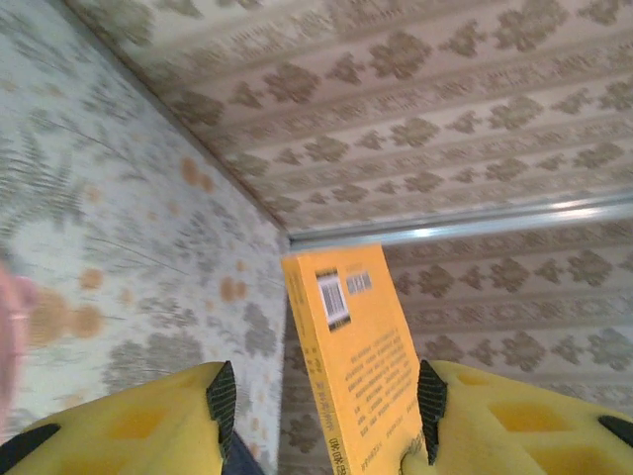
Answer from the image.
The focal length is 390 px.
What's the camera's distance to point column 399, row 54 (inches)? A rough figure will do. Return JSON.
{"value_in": 17}
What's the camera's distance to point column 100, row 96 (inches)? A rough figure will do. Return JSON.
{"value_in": 15}
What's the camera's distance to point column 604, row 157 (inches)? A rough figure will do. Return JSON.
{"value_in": 24}
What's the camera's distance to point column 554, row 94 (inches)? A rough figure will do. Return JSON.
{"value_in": 19}
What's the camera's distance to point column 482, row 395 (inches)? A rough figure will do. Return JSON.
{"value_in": 3}
